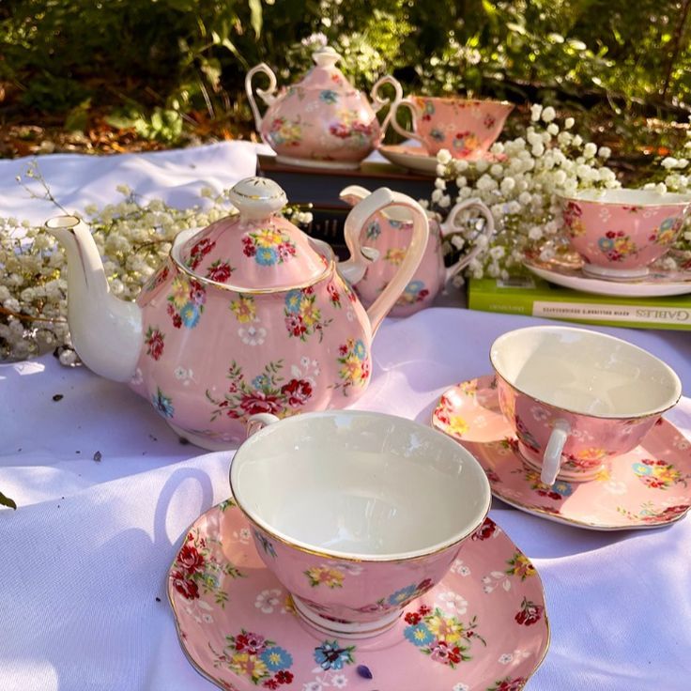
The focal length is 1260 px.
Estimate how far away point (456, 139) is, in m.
0.994
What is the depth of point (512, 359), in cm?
69.3
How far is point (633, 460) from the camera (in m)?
0.671
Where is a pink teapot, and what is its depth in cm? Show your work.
Location: (238, 315)
Opposite edges: (74, 341), (409, 279)
Span in pixels = √((409 - 74)² + (341 - 279)²) = 341 px
Physical span ≈ 17.4 cm
Depth = focal length × physical span / span in pixels = 1260 × 17.4 / 341 = 64.3 cm
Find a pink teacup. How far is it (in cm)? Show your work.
Location: (356, 512)
Opposite edges: (230, 483), (468, 536)
Span in pixels = √((468 - 230)² + (536 - 483)²) = 244 px
Physical span ≈ 10.9 cm
Depth = focal length × physical span / span in pixels = 1260 × 10.9 / 244 = 56.3 cm
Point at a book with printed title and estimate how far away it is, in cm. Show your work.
Location: (576, 303)
Opposite edges: (468, 292), (689, 316)
Span in pixels = √((689 - 468)² + (316 - 292)²) = 222 px
Physical span ≈ 14.8 cm
Depth = focal length × physical span / span in pixels = 1260 × 14.8 / 222 = 84.0 cm
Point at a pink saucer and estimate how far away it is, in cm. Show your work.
Location: (402, 657)
Opposite edges: (174, 609), (548, 632)
Span in pixels = √((548 - 174)² + (632 - 609)²) = 375 px
Physical span ≈ 15.9 cm
Depth = focal length × physical span / span in pixels = 1260 × 15.9 / 375 = 53.4 cm
